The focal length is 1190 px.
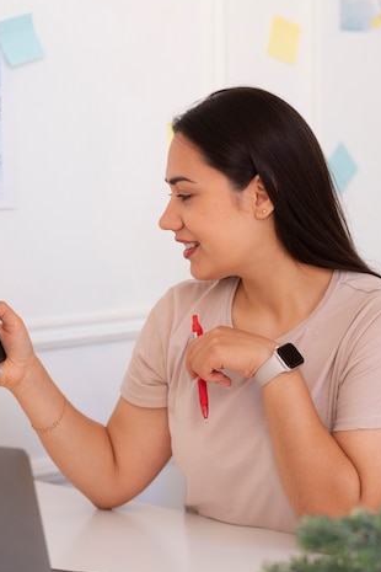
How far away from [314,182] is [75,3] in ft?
2.51

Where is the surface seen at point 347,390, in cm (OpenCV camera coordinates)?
(22, 15, 169)

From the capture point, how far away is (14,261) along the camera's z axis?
2276mm

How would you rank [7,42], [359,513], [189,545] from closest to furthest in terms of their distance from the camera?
[359,513] → [189,545] → [7,42]

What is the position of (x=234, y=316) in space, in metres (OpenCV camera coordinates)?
(0.07, 0.05, 1.89)

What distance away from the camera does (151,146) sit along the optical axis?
248cm

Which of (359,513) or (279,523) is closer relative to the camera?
(359,513)

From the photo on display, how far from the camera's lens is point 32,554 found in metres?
1.21

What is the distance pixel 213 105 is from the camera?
1846 millimetres

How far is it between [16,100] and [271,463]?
0.90 meters

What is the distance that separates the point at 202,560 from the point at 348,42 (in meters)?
1.69

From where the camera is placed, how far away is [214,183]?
1799 millimetres

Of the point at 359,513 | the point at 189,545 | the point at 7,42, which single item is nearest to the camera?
the point at 359,513

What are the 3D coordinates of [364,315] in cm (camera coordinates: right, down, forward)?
(25, 4, 174)

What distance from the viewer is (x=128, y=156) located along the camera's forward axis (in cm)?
245

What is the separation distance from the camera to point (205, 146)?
5.93 ft

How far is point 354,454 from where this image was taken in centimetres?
164

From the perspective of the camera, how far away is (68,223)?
2357 millimetres

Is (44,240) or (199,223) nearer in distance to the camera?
(199,223)

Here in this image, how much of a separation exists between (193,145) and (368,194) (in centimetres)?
123

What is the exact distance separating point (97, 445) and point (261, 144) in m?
0.54

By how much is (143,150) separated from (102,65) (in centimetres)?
20

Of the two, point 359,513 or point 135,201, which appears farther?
point 135,201
